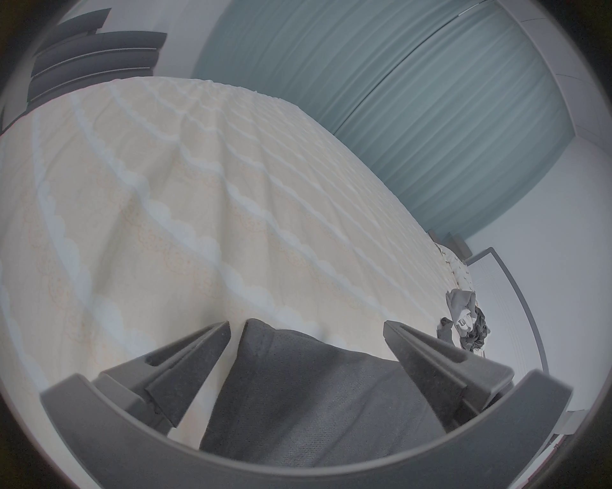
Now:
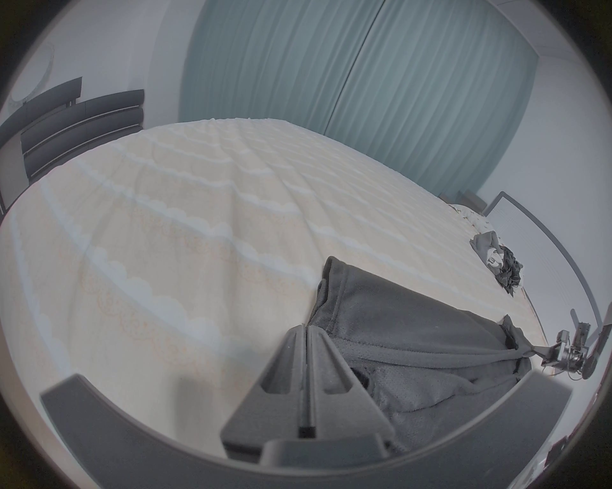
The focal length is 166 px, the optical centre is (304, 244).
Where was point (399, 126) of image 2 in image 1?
[413, 150]
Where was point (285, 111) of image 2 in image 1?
[303, 96]
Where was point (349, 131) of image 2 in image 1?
[361, 138]
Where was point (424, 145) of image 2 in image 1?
[432, 177]
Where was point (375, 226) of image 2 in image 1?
[343, 281]
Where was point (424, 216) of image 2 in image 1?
[409, 260]
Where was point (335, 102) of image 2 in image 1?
[357, 104]
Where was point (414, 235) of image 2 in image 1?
[390, 293]
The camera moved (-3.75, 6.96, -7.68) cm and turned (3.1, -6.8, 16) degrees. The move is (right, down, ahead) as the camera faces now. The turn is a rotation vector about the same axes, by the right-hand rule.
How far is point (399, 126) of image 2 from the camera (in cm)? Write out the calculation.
Match in image 1: (413, 150)
Lens distortion: too large to triangulate
Depth: about 111.2 cm
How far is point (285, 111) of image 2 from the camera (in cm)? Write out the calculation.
Match in image 1: (303, 96)
Lens distortion: too large to triangulate
Depth: about 122.6 cm
